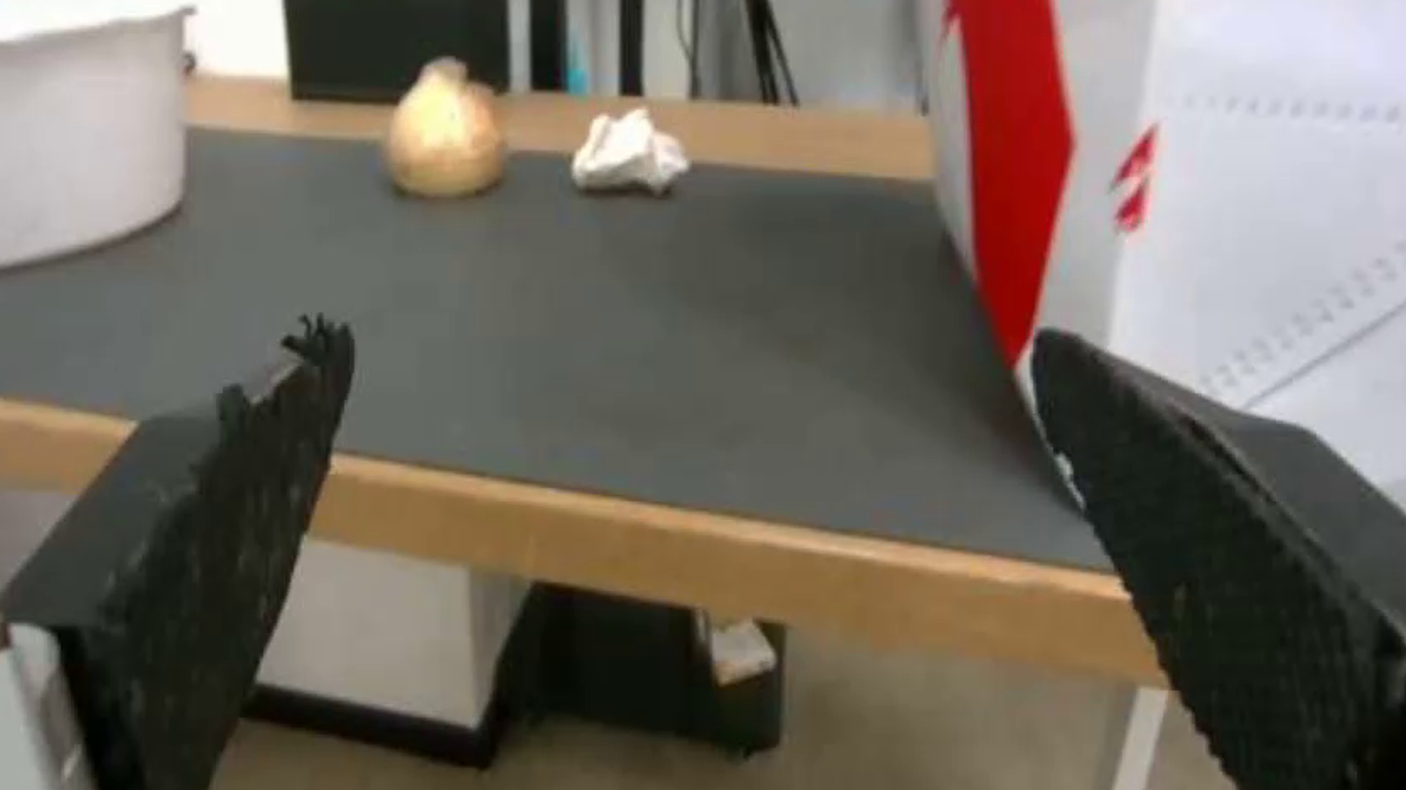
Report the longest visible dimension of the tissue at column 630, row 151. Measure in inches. 2.9 in
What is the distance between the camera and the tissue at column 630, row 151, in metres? 0.544 m
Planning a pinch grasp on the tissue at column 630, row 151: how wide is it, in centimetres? 5.1 cm
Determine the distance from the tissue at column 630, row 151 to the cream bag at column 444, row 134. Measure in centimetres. 12.1 cm
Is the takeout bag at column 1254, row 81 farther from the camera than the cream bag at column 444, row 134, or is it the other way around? The cream bag
